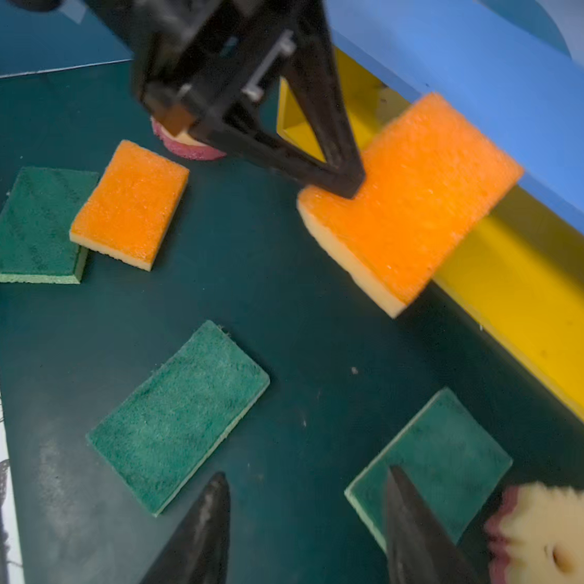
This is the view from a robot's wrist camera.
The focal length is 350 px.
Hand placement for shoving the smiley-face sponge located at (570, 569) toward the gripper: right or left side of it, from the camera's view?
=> right
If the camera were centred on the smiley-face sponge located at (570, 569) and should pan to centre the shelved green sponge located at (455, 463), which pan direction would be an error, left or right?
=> right
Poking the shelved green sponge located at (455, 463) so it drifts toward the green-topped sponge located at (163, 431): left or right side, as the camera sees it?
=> right
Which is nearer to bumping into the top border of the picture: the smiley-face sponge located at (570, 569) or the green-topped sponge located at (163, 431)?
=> the green-topped sponge
